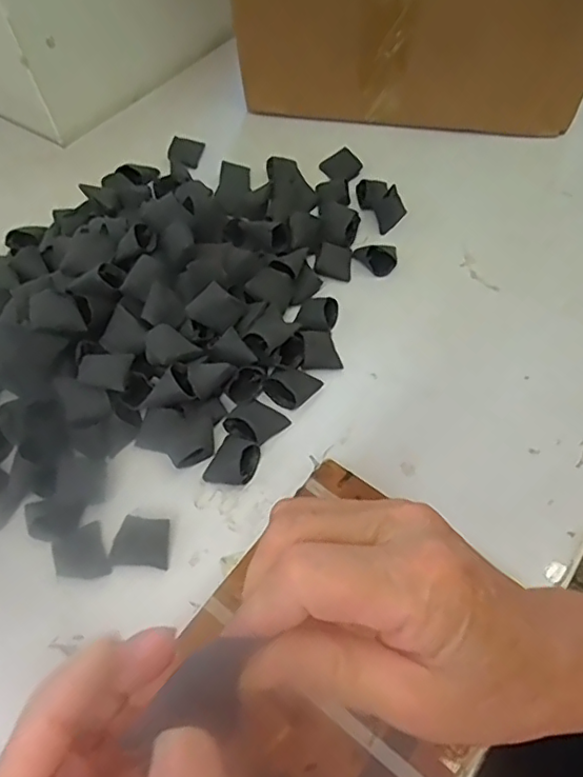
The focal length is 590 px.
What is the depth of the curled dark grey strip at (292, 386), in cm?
48.6
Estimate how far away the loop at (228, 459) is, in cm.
45.2
